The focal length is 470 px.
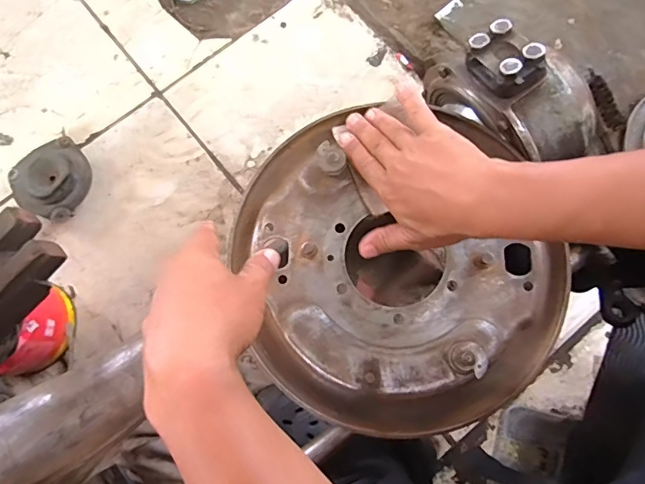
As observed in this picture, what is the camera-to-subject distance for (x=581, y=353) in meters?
0.750

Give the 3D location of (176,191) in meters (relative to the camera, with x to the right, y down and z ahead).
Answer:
(-0.260, -0.091, 0.830)

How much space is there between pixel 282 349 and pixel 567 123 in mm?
348

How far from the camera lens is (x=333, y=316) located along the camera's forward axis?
420 mm

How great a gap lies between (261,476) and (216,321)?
8.5cm

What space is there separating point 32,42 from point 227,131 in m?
0.430

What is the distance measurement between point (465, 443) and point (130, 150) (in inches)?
29.86

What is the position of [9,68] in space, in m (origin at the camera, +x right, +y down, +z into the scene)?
(-0.595, -0.330, 0.887)

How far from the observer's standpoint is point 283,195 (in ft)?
1.470

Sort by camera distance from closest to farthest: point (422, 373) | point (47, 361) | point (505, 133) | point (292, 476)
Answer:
point (292, 476) < point (422, 373) < point (505, 133) < point (47, 361)

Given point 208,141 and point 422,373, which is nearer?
point 422,373

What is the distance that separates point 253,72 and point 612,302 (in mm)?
699

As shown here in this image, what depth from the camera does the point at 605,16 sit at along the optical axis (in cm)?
88.4

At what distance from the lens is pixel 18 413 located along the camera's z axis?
0.415 m

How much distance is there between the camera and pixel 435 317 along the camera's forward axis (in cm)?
41.3

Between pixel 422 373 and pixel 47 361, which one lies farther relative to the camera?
pixel 47 361

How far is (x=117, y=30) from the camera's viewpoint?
90.3 centimetres

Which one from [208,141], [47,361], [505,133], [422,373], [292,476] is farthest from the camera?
[208,141]

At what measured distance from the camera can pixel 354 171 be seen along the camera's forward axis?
443mm

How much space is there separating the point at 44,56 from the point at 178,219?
42.9 centimetres

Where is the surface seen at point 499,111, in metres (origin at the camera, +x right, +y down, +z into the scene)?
(0.166, -0.122, 0.438)

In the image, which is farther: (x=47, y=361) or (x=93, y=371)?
(x=47, y=361)

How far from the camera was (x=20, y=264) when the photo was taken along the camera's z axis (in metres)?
0.573
